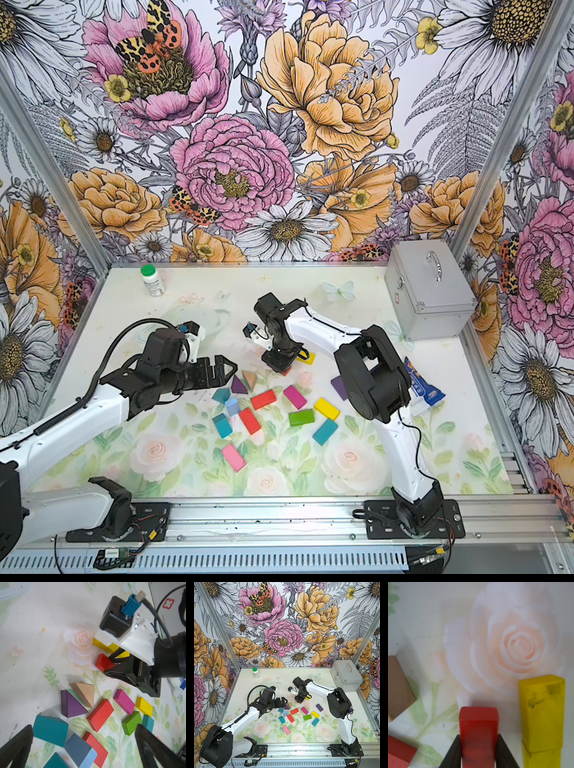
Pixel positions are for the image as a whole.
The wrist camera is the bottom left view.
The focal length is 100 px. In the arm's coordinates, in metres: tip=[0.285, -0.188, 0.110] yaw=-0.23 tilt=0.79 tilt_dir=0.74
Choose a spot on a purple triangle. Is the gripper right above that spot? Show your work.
Purple triangle: pixel (71, 707)
Going straight down, the gripper lands at: (56, 711)
Offset right in the image: about 0.019 m
Offset up in the image: about 0.008 m
Image right, in the arm's axes = (cos(yaw), sin(yaw)) = (cos(-0.23), sin(-0.23)) = (0.974, -0.228)
Image up, in the arm's axes = (-sin(yaw), cos(yaw)) = (0.228, 0.974)
Move = offset right * image right + offset up * image up = 0.019 * (0.974, -0.228) + 0.008 * (0.228, 0.974) = (0.020, 0.003) m
Target = tip + move = (0.285, -0.188) + (0.020, 0.003) = (0.305, -0.185) m
Length of the move = sqrt(0.020^2 + 0.003^2) = 0.02022 m
Lined up (within 0.02 m)? 0.02022 >= 0.02, so no
